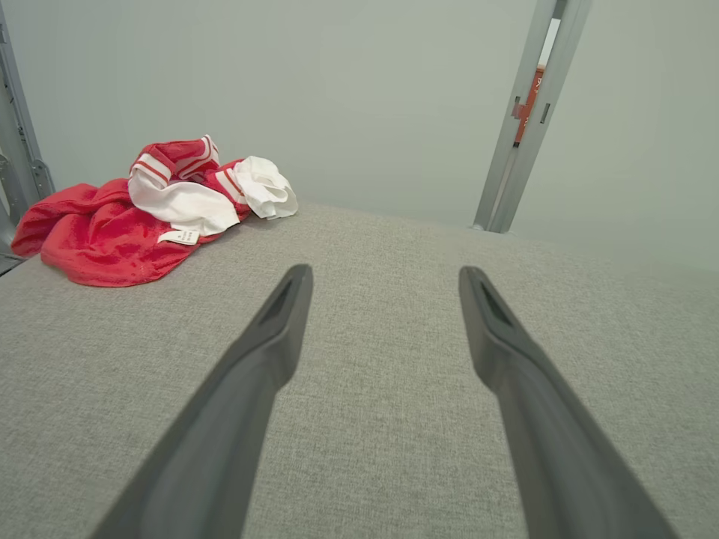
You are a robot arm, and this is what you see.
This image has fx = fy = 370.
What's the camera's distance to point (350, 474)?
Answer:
About 191 millimeters.
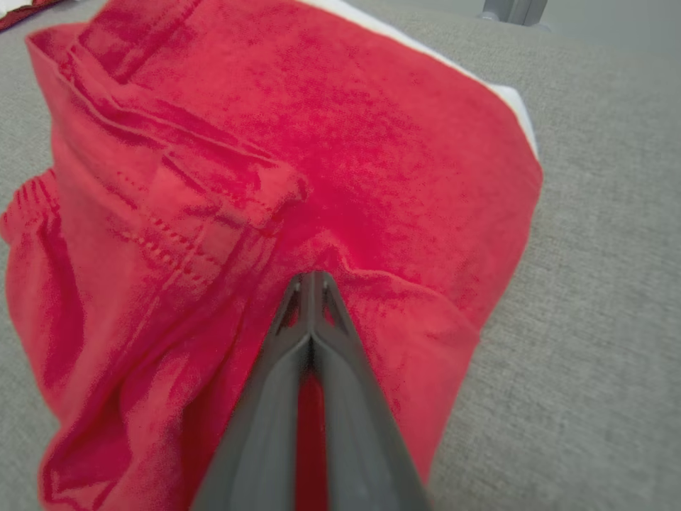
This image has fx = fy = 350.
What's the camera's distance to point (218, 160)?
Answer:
About 103 millimeters.
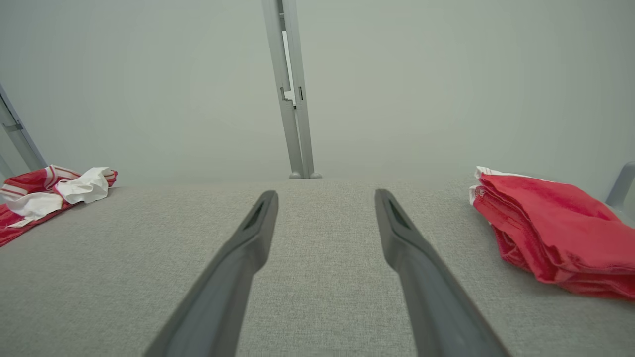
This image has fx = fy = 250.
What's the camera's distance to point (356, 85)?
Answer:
About 650 millimeters.
